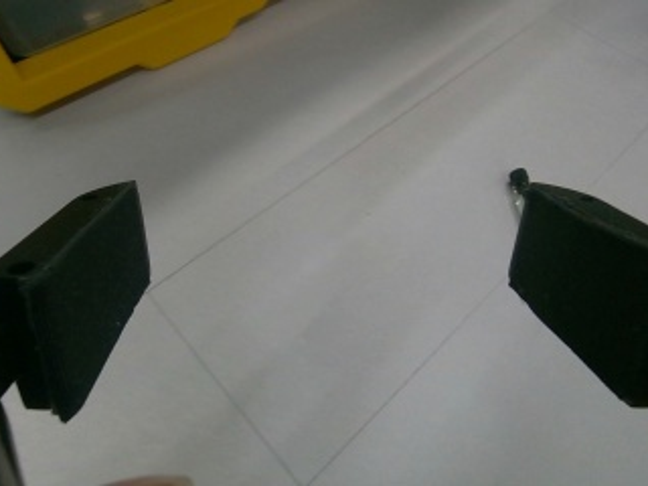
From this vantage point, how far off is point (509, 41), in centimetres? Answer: 27.8 cm.
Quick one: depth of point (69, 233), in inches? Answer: 2.9 in.
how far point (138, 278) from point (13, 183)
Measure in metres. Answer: 0.145 m.
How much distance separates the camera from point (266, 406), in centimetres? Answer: 15.4 cm.
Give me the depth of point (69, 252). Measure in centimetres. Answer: 7.0 cm.
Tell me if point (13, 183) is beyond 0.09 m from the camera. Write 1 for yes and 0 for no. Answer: 1
